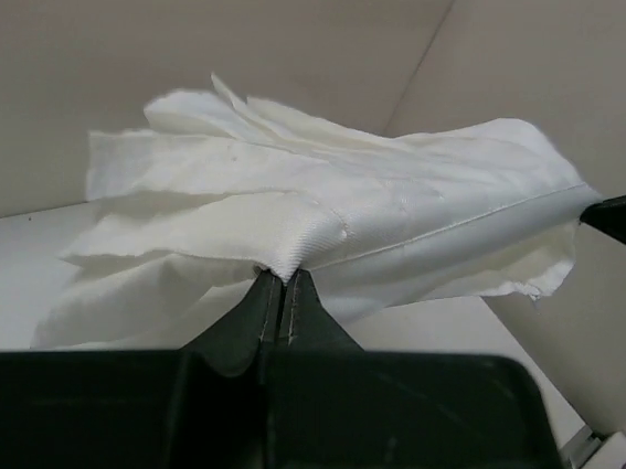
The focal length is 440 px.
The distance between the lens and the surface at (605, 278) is 28.0 inches.
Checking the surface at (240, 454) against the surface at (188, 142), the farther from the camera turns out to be the surface at (188, 142).
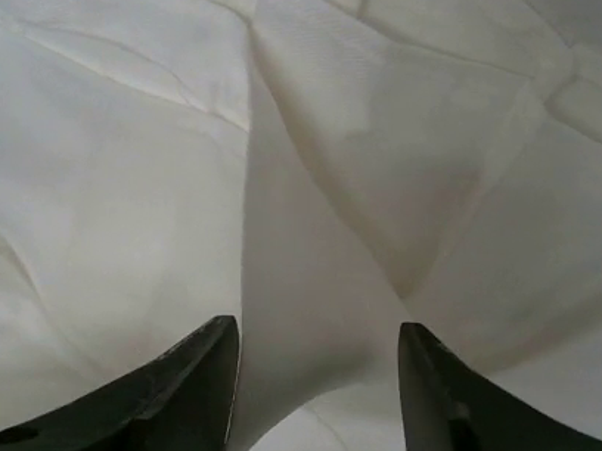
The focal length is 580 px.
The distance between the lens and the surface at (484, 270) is 7.4 inches.
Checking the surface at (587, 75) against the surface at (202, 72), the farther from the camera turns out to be the surface at (202, 72).
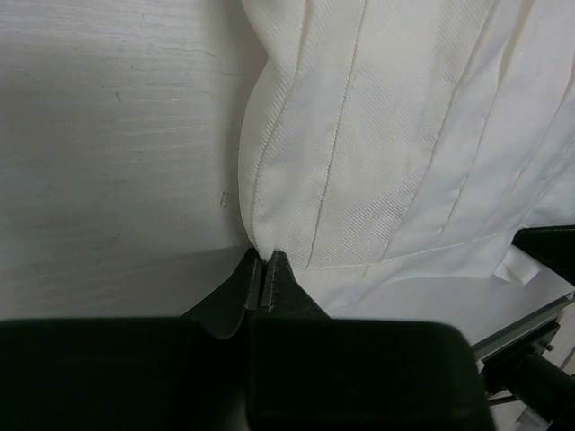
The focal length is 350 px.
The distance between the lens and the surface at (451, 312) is 11.3 inches.
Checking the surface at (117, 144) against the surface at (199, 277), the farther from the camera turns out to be the surface at (199, 277).
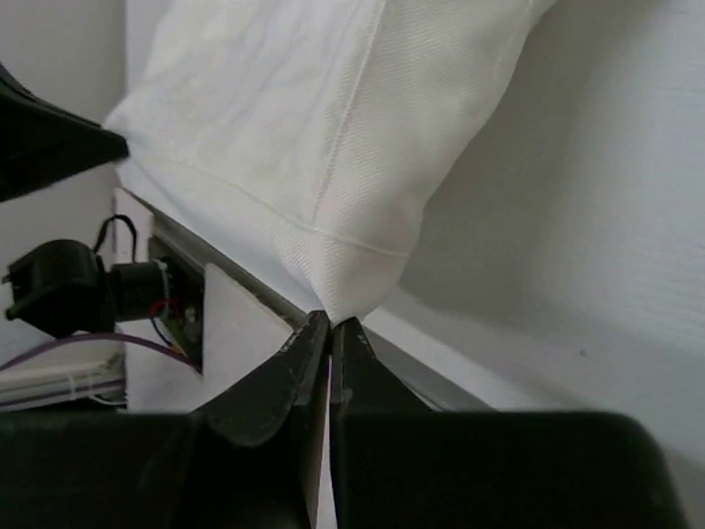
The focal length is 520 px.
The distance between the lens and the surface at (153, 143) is 13.4 inches.
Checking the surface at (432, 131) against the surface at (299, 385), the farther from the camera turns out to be the surface at (432, 131).
